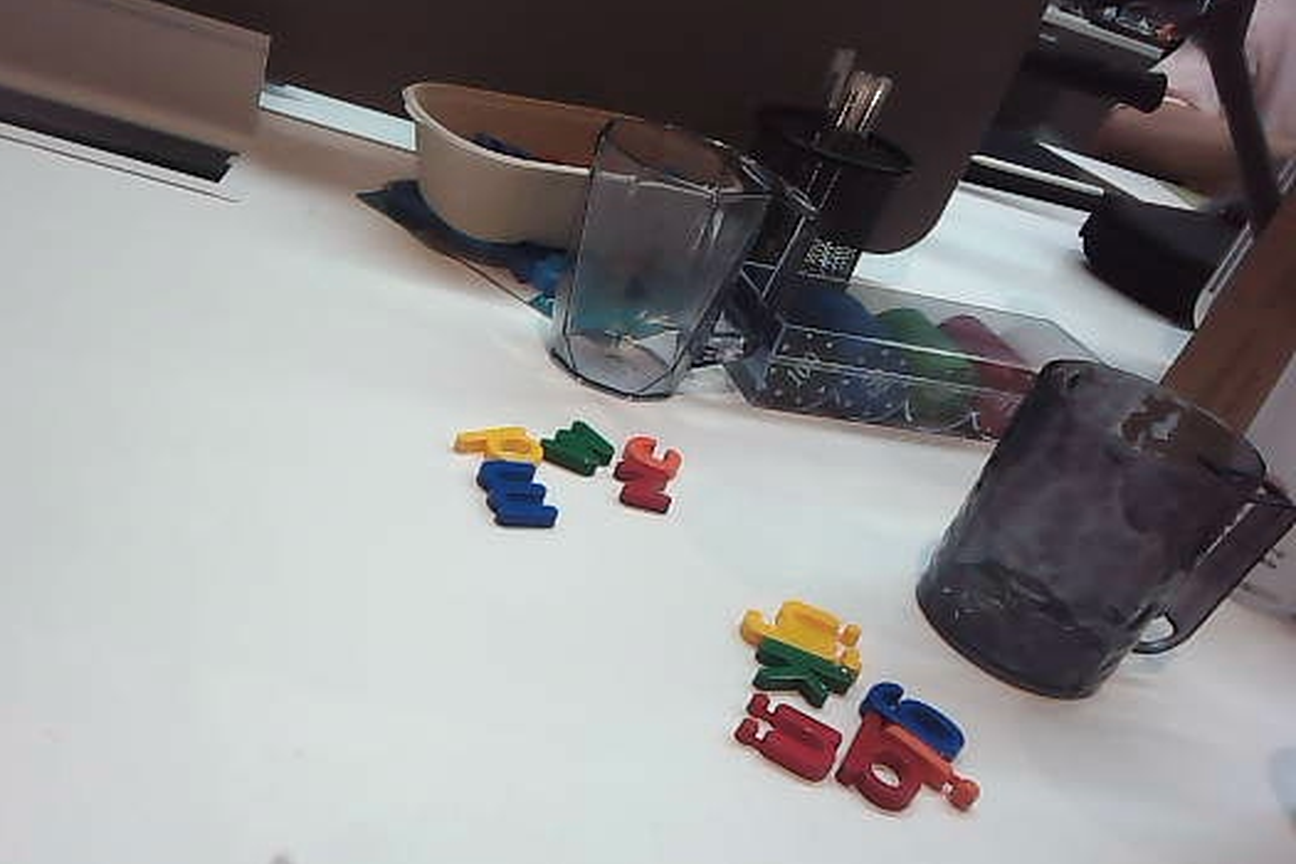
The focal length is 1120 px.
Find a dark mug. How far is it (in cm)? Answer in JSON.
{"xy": [1117, 512], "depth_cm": 36.3}
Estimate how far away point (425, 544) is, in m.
0.371
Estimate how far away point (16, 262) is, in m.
0.445
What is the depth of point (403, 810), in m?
0.279
